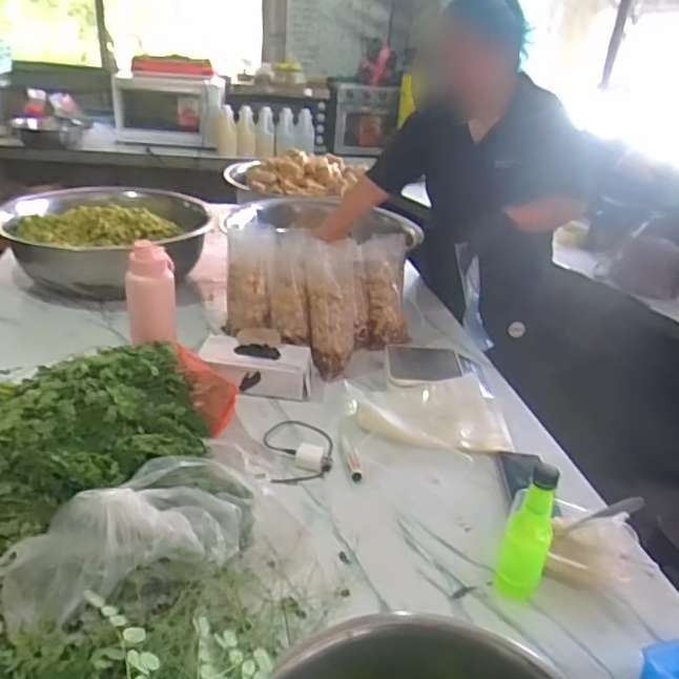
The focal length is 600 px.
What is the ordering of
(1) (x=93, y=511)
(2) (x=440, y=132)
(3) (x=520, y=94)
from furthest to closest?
(2) (x=440, y=132) → (3) (x=520, y=94) → (1) (x=93, y=511)

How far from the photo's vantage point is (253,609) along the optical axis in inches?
29.28

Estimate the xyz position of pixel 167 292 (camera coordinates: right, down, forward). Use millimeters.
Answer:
(-333, -91, 1154)

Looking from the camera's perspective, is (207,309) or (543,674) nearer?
(543,674)

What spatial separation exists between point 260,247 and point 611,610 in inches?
36.16

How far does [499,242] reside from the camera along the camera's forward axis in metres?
1.539

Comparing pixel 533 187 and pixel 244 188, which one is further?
pixel 244 188

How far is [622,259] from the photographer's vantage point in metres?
1.946

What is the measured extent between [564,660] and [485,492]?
0.926 ft

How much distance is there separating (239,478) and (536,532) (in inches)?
15.69

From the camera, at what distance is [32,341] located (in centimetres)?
128.8

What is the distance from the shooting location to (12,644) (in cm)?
67.2

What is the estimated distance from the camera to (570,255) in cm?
226.4

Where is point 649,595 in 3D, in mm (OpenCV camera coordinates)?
(415, 343, 799)

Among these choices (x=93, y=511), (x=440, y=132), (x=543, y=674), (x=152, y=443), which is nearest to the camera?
(x=543, y=674)

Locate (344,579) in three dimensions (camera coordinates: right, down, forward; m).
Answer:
(0.006, 0.322, 0.799)

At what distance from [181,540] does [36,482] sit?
248 millimetres

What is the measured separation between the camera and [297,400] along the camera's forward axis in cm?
117.1

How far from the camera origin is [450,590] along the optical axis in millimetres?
801

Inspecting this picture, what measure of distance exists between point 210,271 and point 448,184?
767mm

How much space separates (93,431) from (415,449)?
0.507 meters

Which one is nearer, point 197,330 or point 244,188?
point 197,330

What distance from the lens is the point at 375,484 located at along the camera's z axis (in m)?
0.962
